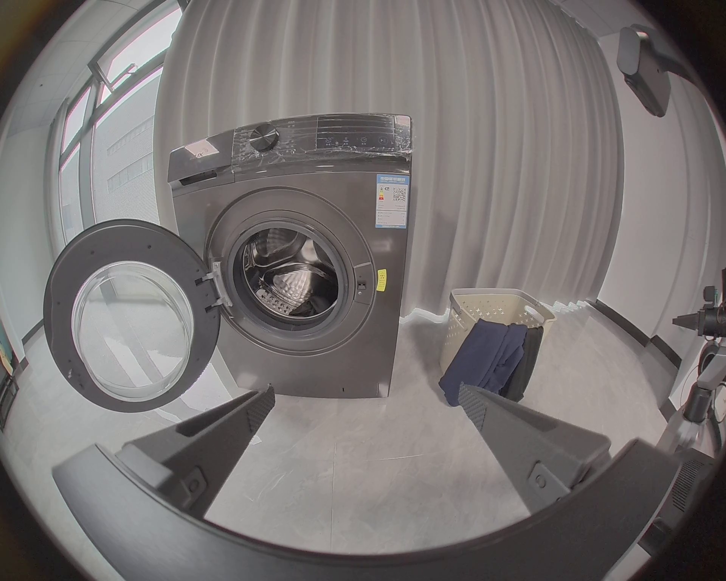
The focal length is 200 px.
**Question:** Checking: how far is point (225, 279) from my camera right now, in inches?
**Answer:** 18.0 in

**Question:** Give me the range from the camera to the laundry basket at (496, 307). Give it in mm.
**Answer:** 750 mm

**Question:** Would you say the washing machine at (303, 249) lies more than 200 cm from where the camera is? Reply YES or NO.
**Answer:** NO

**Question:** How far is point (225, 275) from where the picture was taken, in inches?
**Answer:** 17.8 in

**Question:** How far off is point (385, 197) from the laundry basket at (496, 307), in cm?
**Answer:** 70.5 cm

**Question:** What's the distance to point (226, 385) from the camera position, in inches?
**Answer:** 26.4 in

